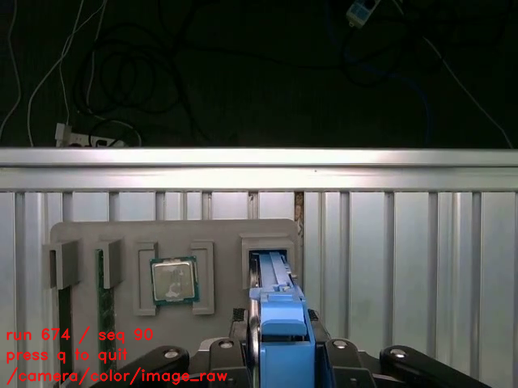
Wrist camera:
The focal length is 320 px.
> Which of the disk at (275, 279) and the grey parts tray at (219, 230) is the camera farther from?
Seen from the camera, of the disk at (275, 279) and the grey parts tray at (219, 230) the further one is the grey parts tray.
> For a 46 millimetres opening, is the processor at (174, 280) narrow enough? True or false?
True.
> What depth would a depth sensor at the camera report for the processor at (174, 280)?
In this image, the depth of the processor at (174, 280) is roughly 256 millimetres.
